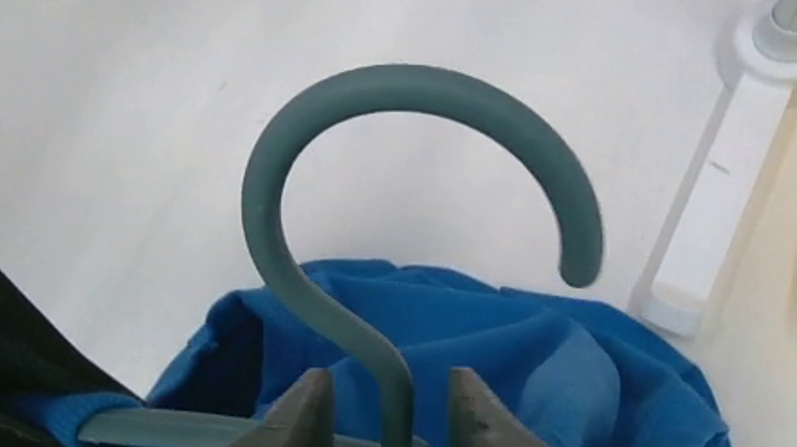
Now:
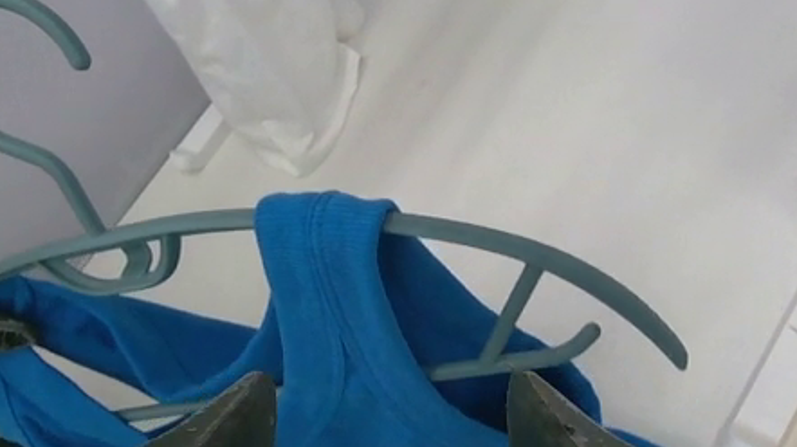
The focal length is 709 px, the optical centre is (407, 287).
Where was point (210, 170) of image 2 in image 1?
out of view
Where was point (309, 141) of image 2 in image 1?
out of view
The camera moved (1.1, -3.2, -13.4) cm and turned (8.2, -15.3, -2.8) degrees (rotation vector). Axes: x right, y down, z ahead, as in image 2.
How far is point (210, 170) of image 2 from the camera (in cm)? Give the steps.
In image 1: out of view, so can't triangulate
Estimated depth ~ 77.8 cm
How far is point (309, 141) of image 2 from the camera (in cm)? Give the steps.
In image 1: out of view, so can't triangulate
Estimated depth ~ 71.0 cm
